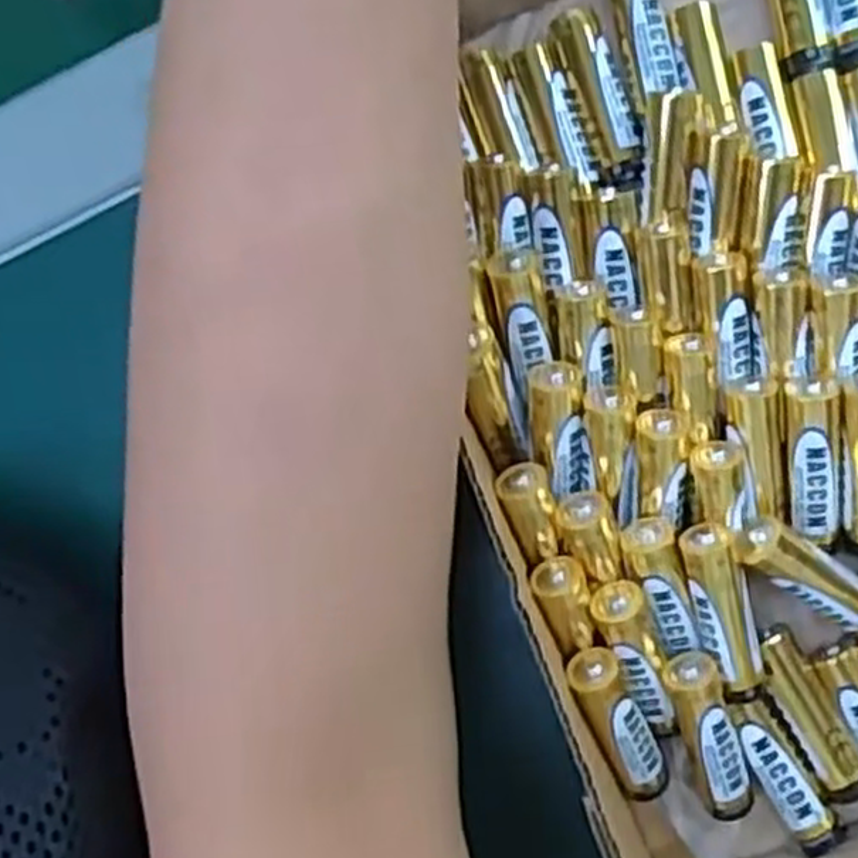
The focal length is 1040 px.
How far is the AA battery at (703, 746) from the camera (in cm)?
27.3
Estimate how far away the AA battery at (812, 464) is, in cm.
27.0
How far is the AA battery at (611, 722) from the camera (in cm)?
27.3
